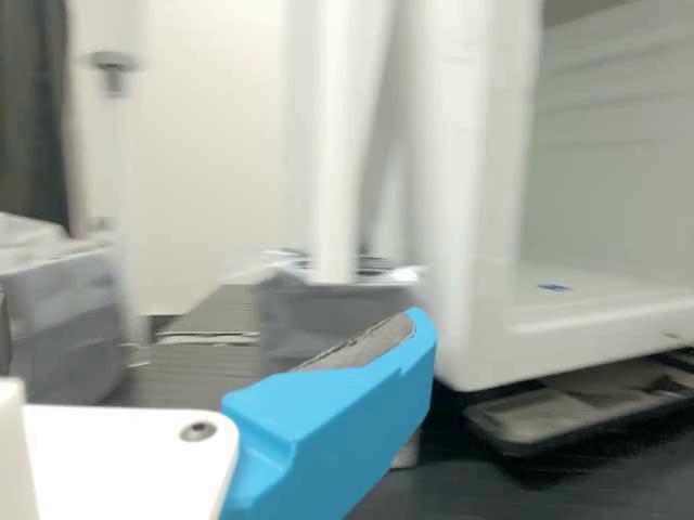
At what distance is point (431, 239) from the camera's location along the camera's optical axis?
11.60 inches

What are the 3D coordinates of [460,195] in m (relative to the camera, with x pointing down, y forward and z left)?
(-0.037, 0.269, -0.062)

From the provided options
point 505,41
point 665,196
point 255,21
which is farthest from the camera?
point 255,21

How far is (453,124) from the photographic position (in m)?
0.269

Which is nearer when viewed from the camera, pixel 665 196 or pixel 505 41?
pixel 505 41

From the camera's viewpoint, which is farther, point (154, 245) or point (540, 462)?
point (154, 245)

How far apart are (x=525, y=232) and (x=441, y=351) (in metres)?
0.339

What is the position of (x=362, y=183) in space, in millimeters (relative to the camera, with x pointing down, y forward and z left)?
(-59, 362, -9)

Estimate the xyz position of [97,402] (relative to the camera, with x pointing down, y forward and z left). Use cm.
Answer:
(10.6, 35.5, 18.9)

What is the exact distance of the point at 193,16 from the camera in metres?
1.041

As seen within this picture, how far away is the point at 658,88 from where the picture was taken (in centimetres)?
44.9

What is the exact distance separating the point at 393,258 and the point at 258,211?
802 mm

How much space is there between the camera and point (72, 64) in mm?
1030

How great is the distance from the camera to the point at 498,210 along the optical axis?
10.48 inches

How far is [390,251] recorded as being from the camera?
1.110ft

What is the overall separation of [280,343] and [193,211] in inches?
36.61

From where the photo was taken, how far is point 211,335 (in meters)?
0.518

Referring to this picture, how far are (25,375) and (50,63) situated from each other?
97.1 centimetres

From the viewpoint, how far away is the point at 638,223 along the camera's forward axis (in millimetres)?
466

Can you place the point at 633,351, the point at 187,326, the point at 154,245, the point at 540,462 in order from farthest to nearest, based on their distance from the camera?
1. the point at 154,245
2. the point at 187,326
3. the point at 633,351
4. the point at 540,462

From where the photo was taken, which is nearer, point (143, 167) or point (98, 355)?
point (98, 355)

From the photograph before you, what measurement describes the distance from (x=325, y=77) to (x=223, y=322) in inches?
15.49

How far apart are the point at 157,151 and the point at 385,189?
2.978 feet
